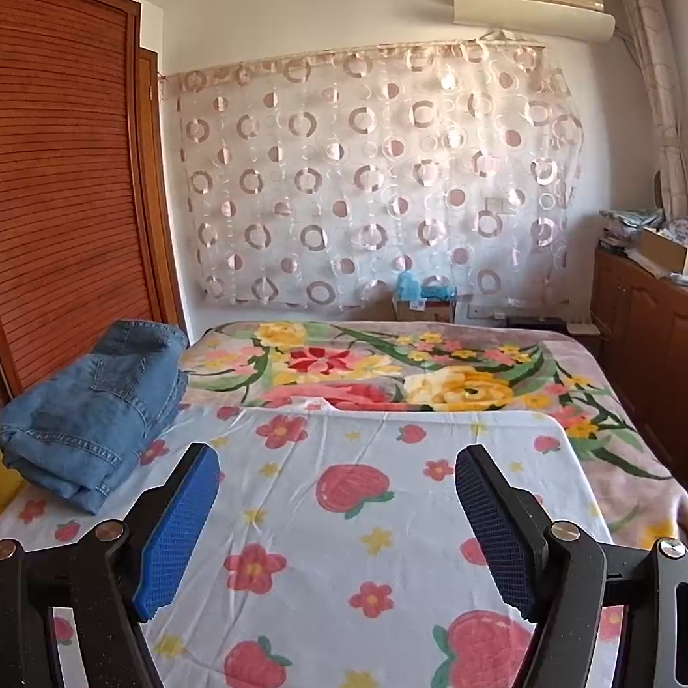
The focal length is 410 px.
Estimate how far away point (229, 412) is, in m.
0.586
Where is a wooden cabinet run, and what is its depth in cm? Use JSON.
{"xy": [657, 335], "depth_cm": 121.6}
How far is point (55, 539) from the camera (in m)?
0.338
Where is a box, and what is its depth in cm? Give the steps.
Pixel: (436, 309)
Opposite edges: (394, 310), (454, 311)
Size in pixels = sqrt((454 - 394)^2 + (311 - 310)^2) = 60 px
Actual size: about 28.6 cm
Depth = focal length * actual size / size in pixels = 410 * 28.6 / 60 = 195.4 cm
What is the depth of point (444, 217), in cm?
186.0
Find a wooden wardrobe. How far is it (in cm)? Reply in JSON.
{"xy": [8, 283], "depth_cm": 71.5}
